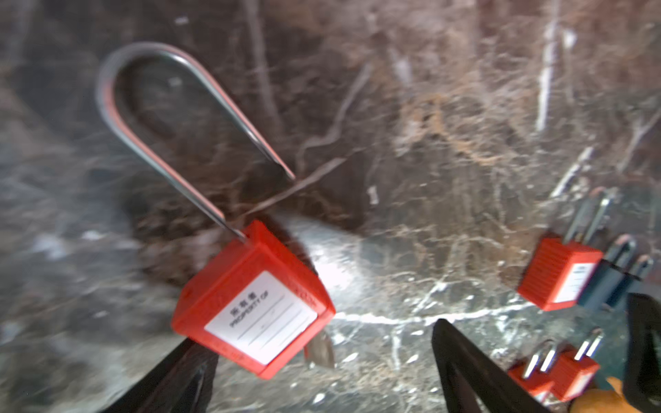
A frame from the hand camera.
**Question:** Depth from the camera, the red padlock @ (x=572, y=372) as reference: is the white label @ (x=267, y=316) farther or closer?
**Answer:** closer

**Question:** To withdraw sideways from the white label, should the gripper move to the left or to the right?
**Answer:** right

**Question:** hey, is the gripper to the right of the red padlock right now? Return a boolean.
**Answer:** false

